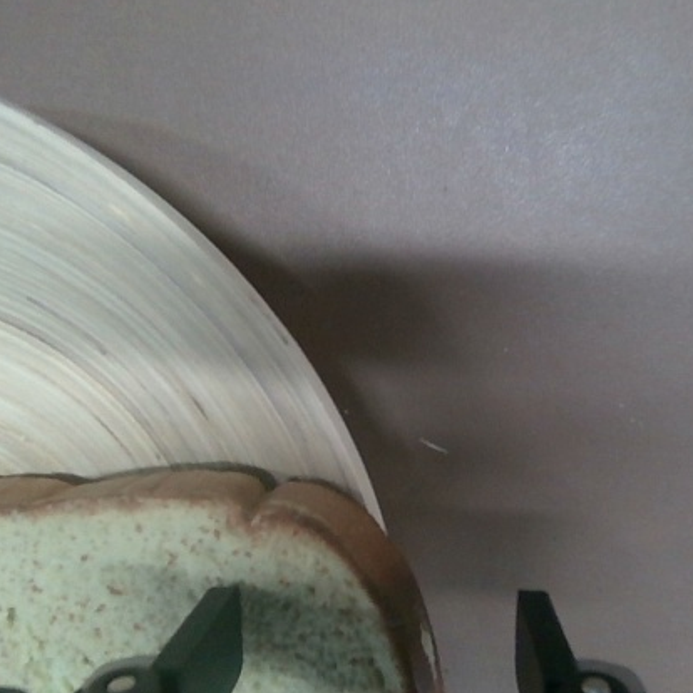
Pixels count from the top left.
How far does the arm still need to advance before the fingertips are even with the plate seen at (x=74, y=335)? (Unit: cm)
It's 2.5 centimeters.
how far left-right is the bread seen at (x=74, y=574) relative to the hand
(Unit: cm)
Something like 8.1 centimeters left.
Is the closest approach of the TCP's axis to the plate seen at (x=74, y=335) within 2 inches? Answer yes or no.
No
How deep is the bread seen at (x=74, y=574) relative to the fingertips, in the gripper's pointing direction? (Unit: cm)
It's 0.7 centimeters.
